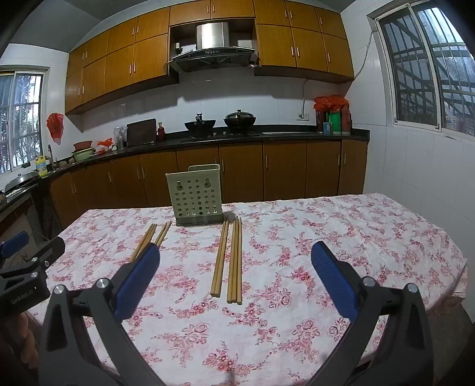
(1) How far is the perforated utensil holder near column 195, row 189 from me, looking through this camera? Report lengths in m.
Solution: approx. 0.440 metres
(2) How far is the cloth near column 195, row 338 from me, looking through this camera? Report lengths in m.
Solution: approx. 0.182 metres
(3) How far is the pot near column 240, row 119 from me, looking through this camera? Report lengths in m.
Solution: approx. 1.621 metres
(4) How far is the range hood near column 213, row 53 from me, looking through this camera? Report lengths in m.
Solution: approx. 1.334 metres
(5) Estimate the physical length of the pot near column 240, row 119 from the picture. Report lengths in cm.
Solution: approx. 26.9 centimetres
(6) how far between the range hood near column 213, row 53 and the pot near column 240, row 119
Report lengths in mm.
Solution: approx. 735 millimetres
